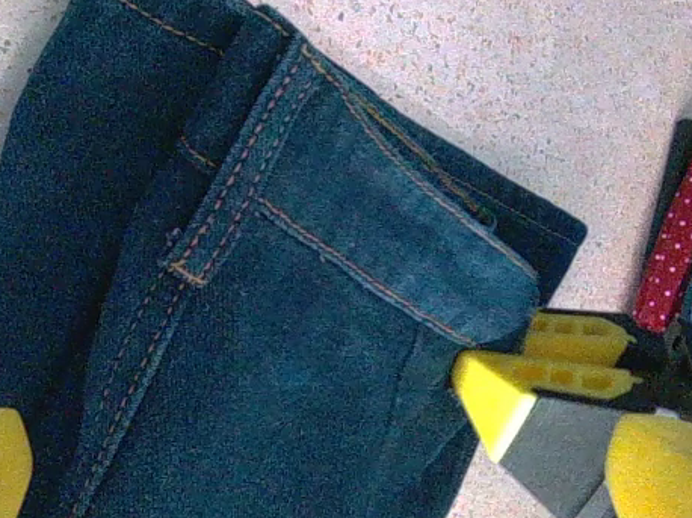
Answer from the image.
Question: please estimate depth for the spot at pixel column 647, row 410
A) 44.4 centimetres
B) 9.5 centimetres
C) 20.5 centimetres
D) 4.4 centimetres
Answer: C)

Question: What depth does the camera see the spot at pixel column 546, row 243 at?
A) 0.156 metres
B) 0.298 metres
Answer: B)

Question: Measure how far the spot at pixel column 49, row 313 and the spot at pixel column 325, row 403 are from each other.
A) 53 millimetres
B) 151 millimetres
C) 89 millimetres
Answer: C)

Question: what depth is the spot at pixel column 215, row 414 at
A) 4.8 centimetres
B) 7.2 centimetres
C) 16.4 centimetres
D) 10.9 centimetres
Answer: C)

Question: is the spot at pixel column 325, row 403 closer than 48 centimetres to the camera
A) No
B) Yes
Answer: B)

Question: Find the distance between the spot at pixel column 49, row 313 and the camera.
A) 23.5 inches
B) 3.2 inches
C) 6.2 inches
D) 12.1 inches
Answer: C)

